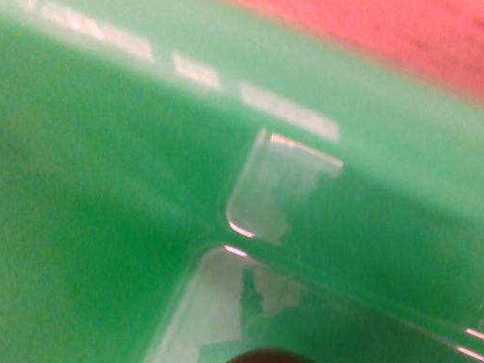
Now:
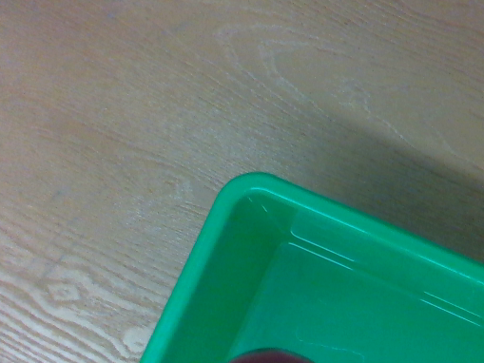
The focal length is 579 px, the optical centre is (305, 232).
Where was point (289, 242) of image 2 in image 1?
[224, 246]
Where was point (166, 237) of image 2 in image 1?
out of view
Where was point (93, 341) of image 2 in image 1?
out of view
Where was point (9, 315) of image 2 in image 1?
out of view
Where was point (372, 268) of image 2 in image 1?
[420, 307]
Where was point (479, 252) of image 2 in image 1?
out of view
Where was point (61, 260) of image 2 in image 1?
out of view
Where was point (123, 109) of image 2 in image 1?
out of view
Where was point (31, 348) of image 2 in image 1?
out of view
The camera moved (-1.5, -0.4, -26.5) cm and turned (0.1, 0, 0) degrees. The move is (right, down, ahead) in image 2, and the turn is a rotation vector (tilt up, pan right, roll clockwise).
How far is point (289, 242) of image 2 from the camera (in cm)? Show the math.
In image 1: (224, 246)
Lens distortion: small
Without the rotation = (224, 246) rotated by (-0.1, 0, 0) degrees = (224, 247)
Disparity in x = 224 - 289 = -65 px
Pixels from centre = 224 - 305 = -81 px
Depth = (focal length * move right - pixels from centre * move ahead) / disparity = (579 * (-1.5) - (-81) * (-26.5)) / (-65) = (-868.5 - 2146.5) / (-65) = -3015 / (-65) = 46.4 cm
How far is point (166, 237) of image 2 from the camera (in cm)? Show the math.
In image 1: out of view, so can't triangulate
Estimated depth: about 46.9 cm
